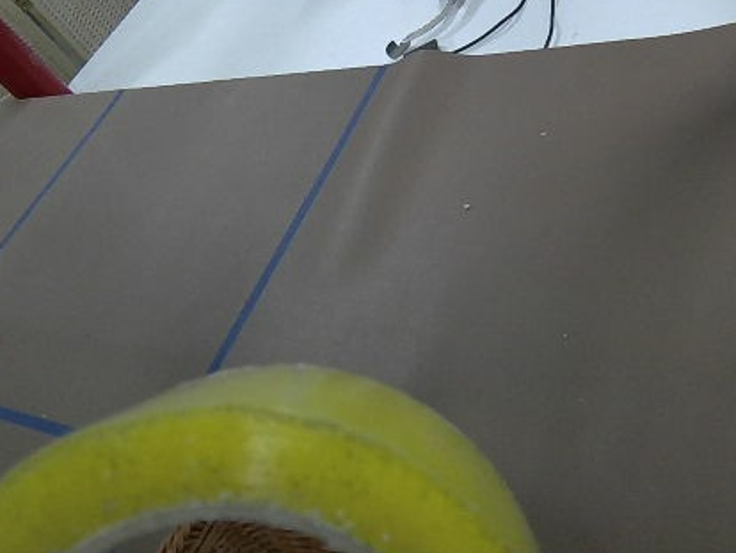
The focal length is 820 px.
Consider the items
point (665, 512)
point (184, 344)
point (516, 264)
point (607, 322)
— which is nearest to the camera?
point (665, 512)

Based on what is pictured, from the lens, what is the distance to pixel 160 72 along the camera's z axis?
1254 millimetres

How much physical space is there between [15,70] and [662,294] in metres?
1.010

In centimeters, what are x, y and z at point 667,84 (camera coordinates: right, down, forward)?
(21.4, -13.7, 56.5)

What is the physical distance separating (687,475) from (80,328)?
21.21 inches

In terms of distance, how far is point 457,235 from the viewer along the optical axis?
58.3 cm

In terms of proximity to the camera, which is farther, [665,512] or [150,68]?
[150,68]

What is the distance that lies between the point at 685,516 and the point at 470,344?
0.172 m

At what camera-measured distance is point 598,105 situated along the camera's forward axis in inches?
23.16

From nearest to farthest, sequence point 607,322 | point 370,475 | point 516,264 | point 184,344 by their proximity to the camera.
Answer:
point 370,475 < point 607,322 < point 516,264 < point 184,344

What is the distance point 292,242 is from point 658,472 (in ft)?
1.174

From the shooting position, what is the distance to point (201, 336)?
0.659 m

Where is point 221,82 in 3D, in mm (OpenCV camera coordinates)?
(-160, -212, 904)

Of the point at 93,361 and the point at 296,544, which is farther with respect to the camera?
the point at 93,361

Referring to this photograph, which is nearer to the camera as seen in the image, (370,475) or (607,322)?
(370,475)

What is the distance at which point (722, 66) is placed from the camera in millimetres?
548

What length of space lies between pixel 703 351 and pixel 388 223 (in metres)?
0.267

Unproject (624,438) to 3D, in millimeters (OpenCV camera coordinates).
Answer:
(136, 86, 431)

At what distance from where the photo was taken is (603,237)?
0.516 metres

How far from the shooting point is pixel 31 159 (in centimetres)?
102.3

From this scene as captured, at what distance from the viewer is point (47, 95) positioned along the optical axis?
1.210 m

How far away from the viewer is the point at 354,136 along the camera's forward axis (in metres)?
0.720

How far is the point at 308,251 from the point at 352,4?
21.82 inches
